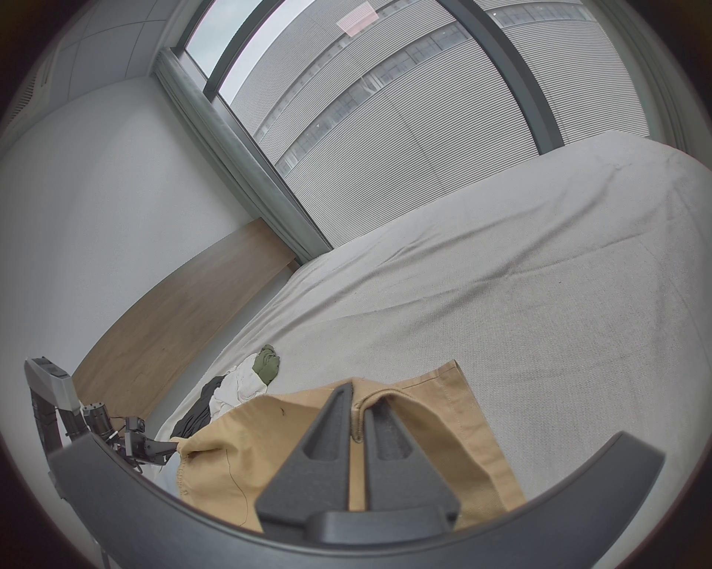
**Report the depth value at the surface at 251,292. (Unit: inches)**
40.8 inches

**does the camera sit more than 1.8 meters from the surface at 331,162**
Nope

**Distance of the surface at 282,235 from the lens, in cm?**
122.5 centimeters

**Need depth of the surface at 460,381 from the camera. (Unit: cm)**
16.0 centimeters

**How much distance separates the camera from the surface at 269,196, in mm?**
1056 millimeters

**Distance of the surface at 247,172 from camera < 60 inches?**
Yep

